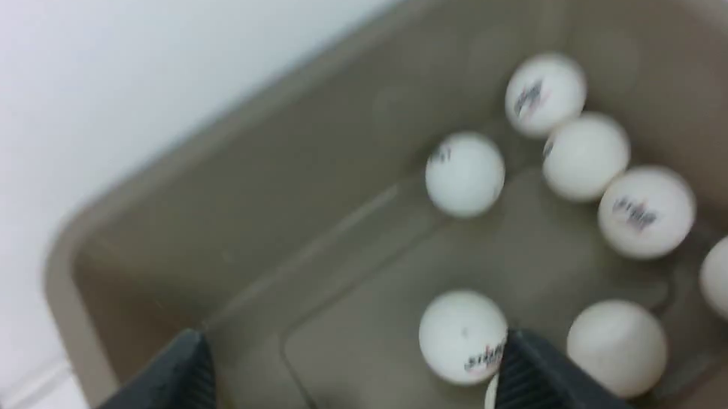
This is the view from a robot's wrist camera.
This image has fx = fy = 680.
How far away does the surface at (x=520, y=206) sit from the point where this was shot?
0.350 meters, roughly.

How far away does the surface at (x=459, y=222) sit from the point where this was shot?
0.352 meters, roughly.

How far away does the surface at (x=1, y=81) sit from the point where this was shot?
0.240 meters, roughly.

How far away does the surface at (x=299, y=143) sit from the point where this was shot?
0.313 meters, roughly.

How far away does the surface at (x=377, y=133) sit from the point where this was shot?
0.339 meters, roughly.

How far away does the surface at (x=708, y=12) sit from the point where this was shot?
0.278 meters, roughly.

